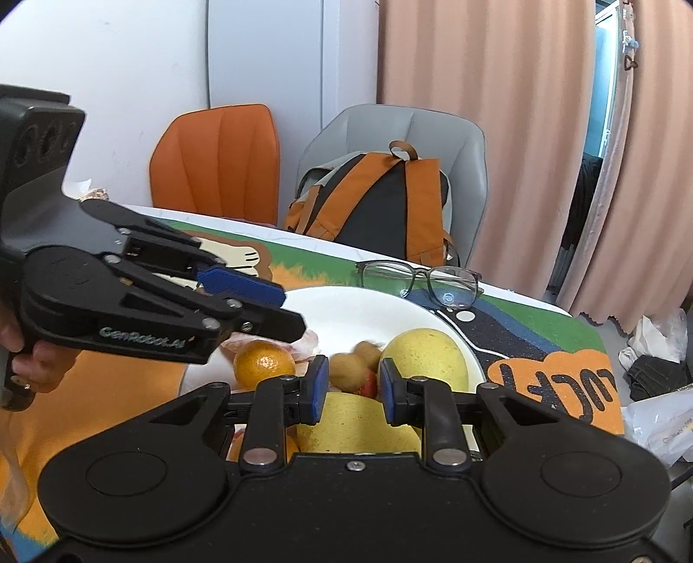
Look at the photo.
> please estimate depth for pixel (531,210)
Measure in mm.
Around 1223 mm.
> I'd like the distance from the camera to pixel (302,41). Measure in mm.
Around 787 mm.
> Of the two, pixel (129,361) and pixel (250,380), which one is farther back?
Pixel (129,361).
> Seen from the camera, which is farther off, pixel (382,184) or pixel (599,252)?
Pixel (599,252).
